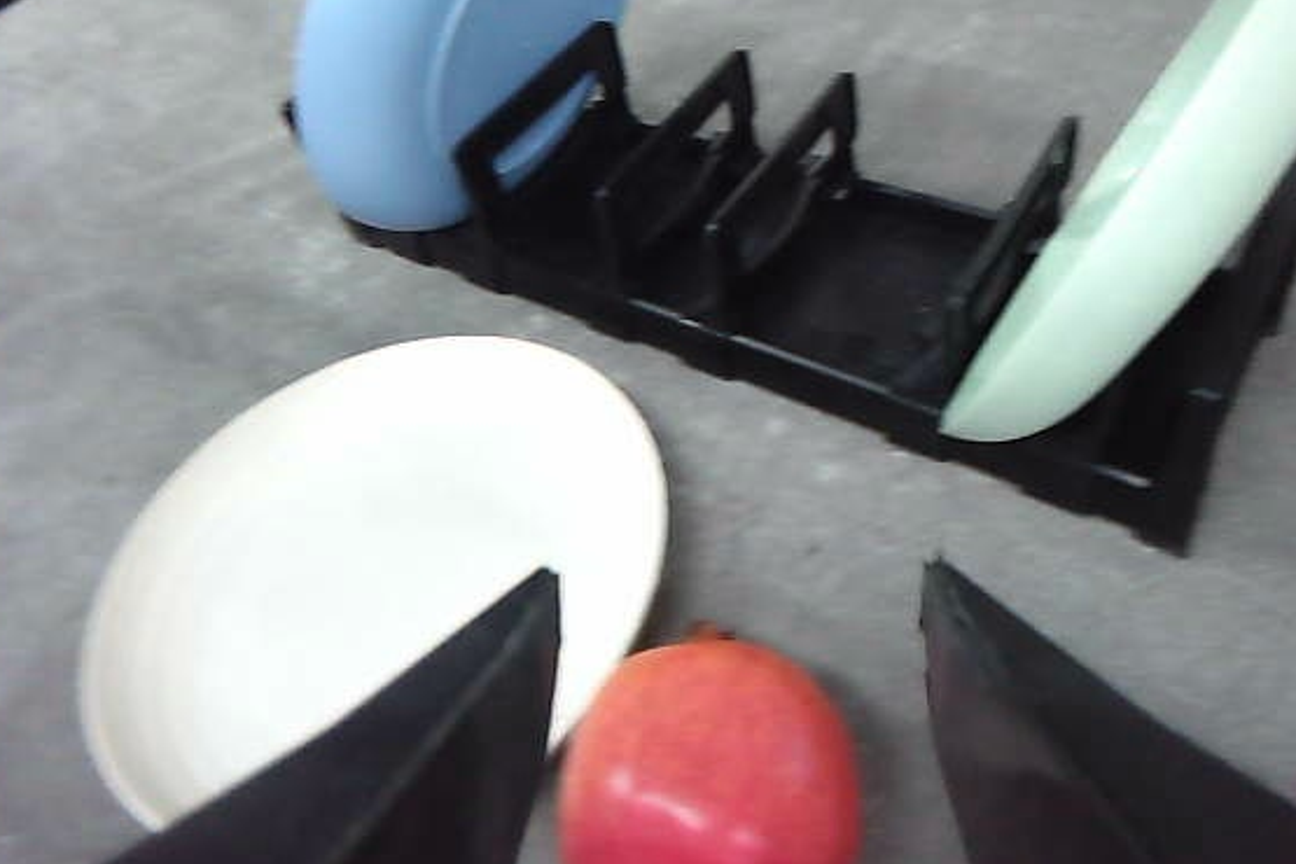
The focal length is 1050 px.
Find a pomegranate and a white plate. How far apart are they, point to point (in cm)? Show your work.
Pomegranate: at (708, 781), depth ≈ 24.4 cm
White plate: at (360, 512), depth ≈ 40.5 cm
Difference in the image plane ≈ 14.2 cm
Depth difference = 40.5 - 24.4 = 16.1 cm
Distance = √(difference in the image plane² + depth difference²) = √(14.2² + 16.1²) = 21.5 cm
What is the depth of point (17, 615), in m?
0.404
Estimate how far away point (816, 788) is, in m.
0.251
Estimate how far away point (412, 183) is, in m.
0.418
